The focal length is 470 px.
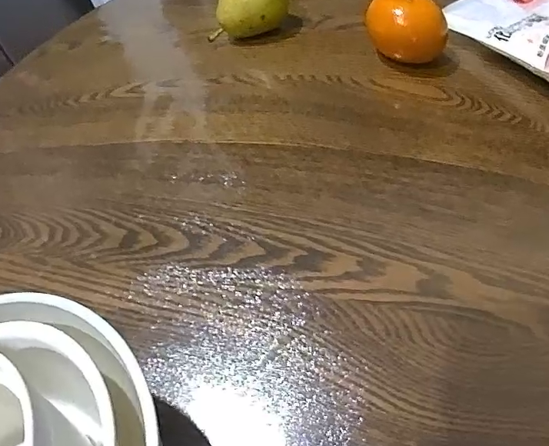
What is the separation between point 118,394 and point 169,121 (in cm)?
23.9

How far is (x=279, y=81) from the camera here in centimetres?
34.5

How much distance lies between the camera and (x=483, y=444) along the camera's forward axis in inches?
6.80

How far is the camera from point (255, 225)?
259mm

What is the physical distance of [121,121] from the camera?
1.133 ft

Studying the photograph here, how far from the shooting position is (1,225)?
0.296 m

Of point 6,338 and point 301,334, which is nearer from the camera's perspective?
point 6,338

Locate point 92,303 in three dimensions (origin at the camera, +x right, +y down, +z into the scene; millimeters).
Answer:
(-98, 42, 240)

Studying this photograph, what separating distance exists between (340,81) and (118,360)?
26.4 centimetres

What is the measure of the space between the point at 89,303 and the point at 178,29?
30.3 cm

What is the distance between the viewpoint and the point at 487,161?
273 millimetres

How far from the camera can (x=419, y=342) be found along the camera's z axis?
206 mm

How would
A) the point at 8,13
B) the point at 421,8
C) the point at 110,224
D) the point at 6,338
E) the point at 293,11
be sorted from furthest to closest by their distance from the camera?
the point at 8,13 > the point at 293,11 > the point at 421,8 > the point at 110,224 > the point at 6,338

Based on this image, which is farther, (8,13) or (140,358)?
(8,13)

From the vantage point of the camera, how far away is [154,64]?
39.5 cm

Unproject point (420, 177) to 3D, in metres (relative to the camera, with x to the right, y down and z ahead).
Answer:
(0.085, -0.030, 0.268)

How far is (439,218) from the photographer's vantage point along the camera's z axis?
249mm

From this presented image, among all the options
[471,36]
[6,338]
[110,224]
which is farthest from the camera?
[471,36]

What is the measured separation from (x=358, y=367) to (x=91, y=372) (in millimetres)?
119

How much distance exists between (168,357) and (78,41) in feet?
1.320

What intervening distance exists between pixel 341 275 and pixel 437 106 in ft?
0.508

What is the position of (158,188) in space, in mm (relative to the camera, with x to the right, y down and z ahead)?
(-71, -23, 290)
